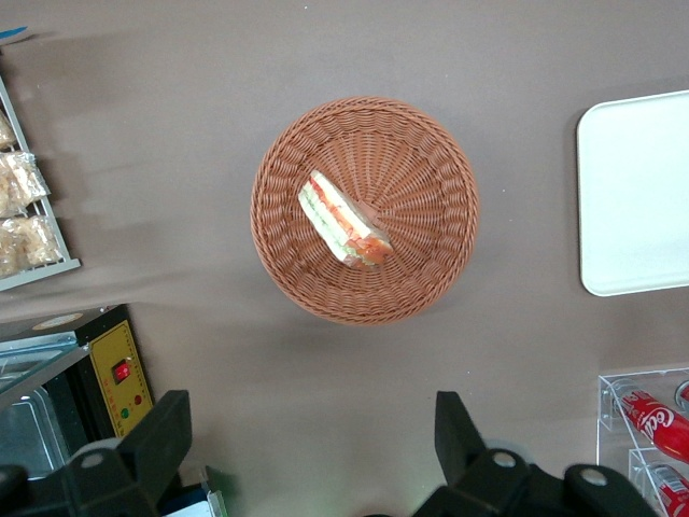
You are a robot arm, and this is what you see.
Please estimate how far pixel <326, 164> lies from the sandwich at <343, 220>. No need to be exact. Answer missing if you can't see it. 0.12 metres
the depth at pixel <508, 401>? No need to be exact. 0.64 metres
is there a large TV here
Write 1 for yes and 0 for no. 0
